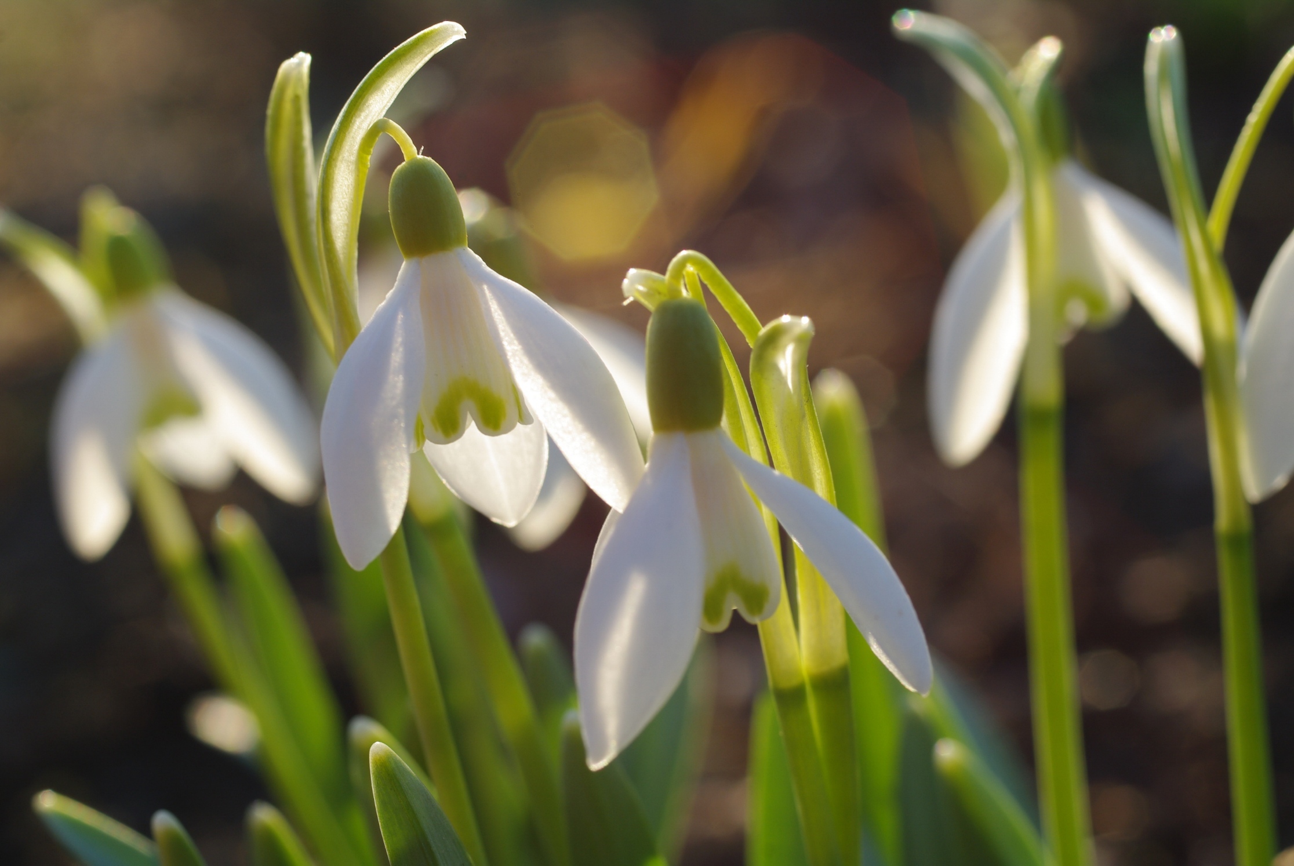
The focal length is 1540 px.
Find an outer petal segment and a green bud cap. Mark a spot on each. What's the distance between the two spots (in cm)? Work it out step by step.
Outer petal segment: at (639, 607), depth ≈ 8.8 cm
Green bud cap: at (683, 368), depth ≈ 9.2 cm
Offset in the image plane ≈ 1.4 cm
Depth offset = 9.2 - 8.8 = 0.4 cm
Total distance = sqrt(offset in the image plane^2 + depth offset^2) = sqrt(1.4^2 + 0.4^2) = 1.5 cm
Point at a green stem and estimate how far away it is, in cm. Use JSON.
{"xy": [427, 697], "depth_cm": 11.1}
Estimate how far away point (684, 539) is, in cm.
9.0
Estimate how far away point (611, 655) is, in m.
0.088
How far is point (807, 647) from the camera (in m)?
0.102
